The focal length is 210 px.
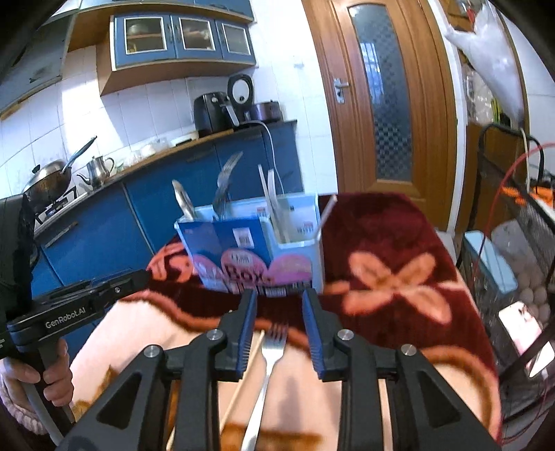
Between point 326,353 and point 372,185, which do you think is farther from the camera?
point 372,185

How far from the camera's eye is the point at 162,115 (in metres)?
1.04

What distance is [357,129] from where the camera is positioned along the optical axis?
1.19 m

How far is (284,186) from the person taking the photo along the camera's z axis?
144.8 centimetres

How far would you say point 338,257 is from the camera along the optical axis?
0.32 m

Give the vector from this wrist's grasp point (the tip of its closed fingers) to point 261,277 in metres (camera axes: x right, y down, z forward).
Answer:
(-0.021, 0.008, 0.130)

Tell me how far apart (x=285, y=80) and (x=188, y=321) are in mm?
1615

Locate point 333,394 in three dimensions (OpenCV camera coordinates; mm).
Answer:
(50, 139, 151)

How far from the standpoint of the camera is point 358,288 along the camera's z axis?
27.7cm

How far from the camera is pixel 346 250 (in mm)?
327

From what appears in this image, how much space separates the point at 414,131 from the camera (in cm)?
99.7

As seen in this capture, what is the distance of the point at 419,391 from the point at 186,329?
0.27 m

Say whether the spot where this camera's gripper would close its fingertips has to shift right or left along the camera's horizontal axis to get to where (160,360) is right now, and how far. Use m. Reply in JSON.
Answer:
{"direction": "left", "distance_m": 0.043}

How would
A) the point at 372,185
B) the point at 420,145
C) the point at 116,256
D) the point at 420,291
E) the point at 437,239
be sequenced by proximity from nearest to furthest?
the point at 420,291
the point at 437,239
the point at 116,256
the point at 420,145
the point at 372,185

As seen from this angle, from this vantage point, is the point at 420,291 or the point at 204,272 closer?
the point at 420,291

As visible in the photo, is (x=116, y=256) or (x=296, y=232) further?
(x=116, y=256)

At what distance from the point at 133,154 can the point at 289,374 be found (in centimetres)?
112.2

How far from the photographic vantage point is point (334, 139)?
1.31m

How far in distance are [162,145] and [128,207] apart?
52.5 cm

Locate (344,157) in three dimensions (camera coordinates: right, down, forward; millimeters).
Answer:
(458, -579, 1346)

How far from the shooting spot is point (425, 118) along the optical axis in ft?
2.98

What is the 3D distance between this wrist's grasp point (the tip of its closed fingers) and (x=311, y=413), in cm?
11.9

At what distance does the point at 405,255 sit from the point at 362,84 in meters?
1.27

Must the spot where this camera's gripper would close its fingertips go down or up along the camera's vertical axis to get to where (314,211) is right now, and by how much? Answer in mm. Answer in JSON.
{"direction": "up", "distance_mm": 74}

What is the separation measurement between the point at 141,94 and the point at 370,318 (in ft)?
4.99

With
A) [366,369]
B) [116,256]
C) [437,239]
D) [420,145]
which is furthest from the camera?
[420,145]

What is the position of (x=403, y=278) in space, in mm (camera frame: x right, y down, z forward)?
(180, 54, 266)
